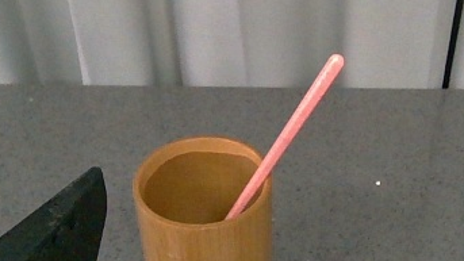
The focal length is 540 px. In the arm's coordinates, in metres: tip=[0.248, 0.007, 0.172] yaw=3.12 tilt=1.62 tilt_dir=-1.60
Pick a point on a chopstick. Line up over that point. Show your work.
Chopstick: pixel (287, 135)
Where the gripper would land: below the picture
Error right in the picture ≈ -0.003 m
Error up in the picture ≈ 0.169 m
Picture right, in the arm's axes = (cos(yaw), sin(yaw)) = (cos(3.12), sin(3.12)) = (-1.000, 0.022)
Picture up, in the arm's axes = (-sin(yaw), cos(yaw)) = (-0.022, -1.000)
Move = error right * picture right + error up * picture up = -0.003 * (-1.000, 0.022) + 0.169 * (-0.022, -1.000) = (-0.001, -0.169) m
Goal = tip + move = (0.248, 0.007) + (-0.001, -0.169) = (0.247, -0.162) m
Distance to move = sqrt((-0.001)^2 + (-0.169)^2) = 0.169 m
Already lined up (within 0.02 m)? 0.169 >= 0.02, so no
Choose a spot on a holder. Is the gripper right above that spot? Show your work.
Holder: pixel (203, 260)
Where the gripper would land: below the picture
Error right in the picture ≈ -0.050 m
Error up in the picture ≈ 0.135 m
Picture right, in the arm's axes = (cos(yaw), sin(yaw)) = (cos(3.12), sin(3.12)) = (-1.000, 0.022)
Picture up, in the arm's axes = (-sin(yaw), cos(yaw)) = (-0.022, -1.000)
Move = error right * picture right + error up * picture up = -0.050 * (-1.000, 0.022) + 0.135 * (-0.022, -1.000) = (0.047, -0.136) m
Goal = tip + move = (0.248, 0.007) + (0.047, -0.136) = (0.295, -0.129) m
Distance to move = sqrt(0.047^2 + (-0.136)^2) = 0.144 m
Lined up (within 0.02 m)? 0.144 >= 0.02, so no
